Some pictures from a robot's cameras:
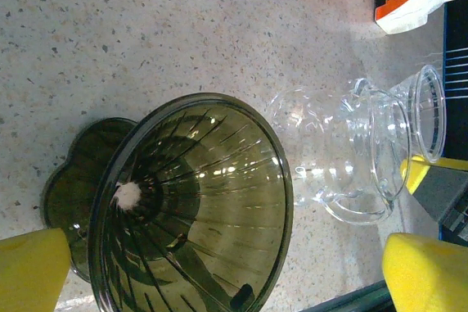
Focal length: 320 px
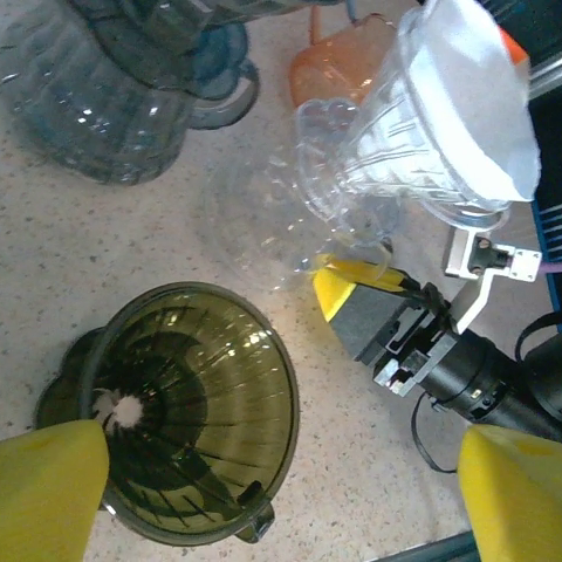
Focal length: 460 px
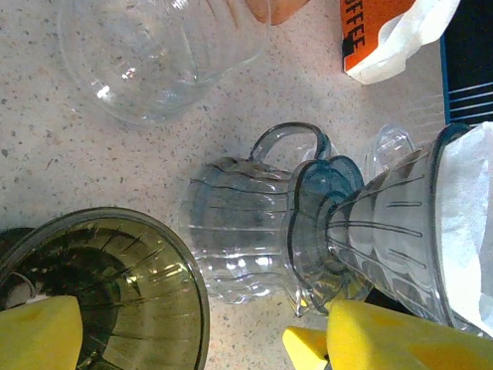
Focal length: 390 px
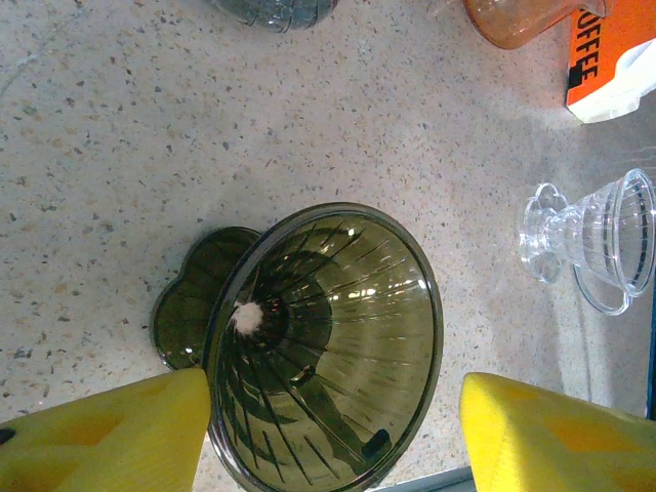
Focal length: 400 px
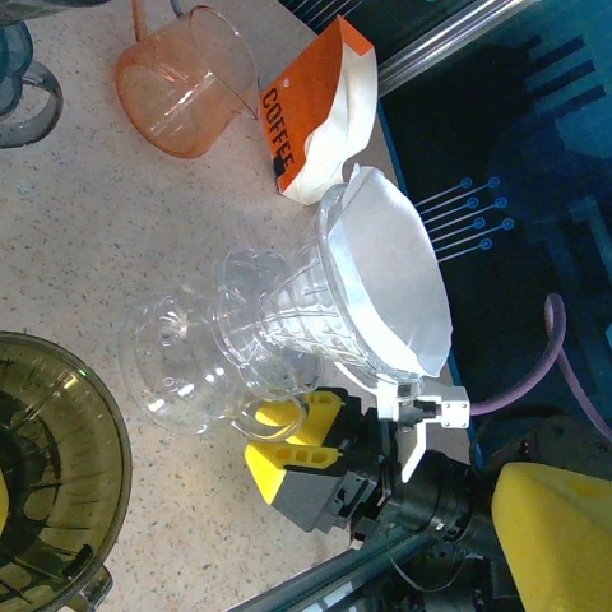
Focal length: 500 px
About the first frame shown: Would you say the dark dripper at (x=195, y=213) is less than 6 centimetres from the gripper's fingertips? no
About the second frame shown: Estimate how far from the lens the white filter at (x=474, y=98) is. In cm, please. about 20.5 centimetres
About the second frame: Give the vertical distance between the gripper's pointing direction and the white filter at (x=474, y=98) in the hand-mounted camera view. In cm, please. up 5.3 centimetres
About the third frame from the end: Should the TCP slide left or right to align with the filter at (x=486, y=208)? right
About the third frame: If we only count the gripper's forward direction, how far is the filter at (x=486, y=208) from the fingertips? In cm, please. about 5.5 centimetres
